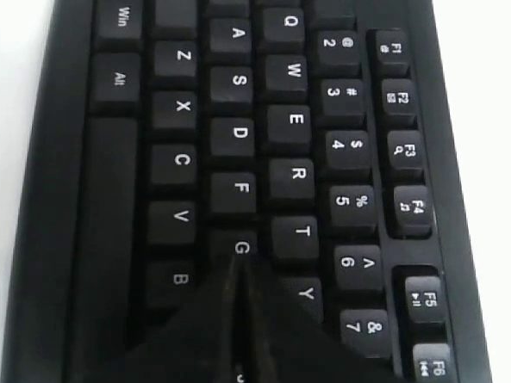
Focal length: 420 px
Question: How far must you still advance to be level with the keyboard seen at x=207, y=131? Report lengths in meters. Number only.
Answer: 0.037

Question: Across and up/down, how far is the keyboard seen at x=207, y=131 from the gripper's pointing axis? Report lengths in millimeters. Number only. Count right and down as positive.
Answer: -10, -43

